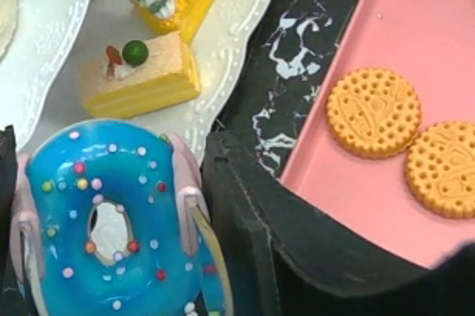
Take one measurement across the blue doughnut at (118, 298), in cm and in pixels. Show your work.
True size ≈ 4.0 cm
Opposite edges: (42, 244), (180, 224)
Size in the image = sqrt((180 - 42)^2 + (244 - 224)^2) = 139 px
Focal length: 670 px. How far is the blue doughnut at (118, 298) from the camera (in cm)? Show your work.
Depth = focal length * true size / size in the image = 670 * 4.0 / 139 = 19.3 cm
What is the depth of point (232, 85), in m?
0.375
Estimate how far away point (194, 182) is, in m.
0.195
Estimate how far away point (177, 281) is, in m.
0.198
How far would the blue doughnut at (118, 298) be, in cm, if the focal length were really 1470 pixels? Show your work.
Depth = focal length * true size / size in the image = 1470 * 4.0 / 139 = 42.3 cm
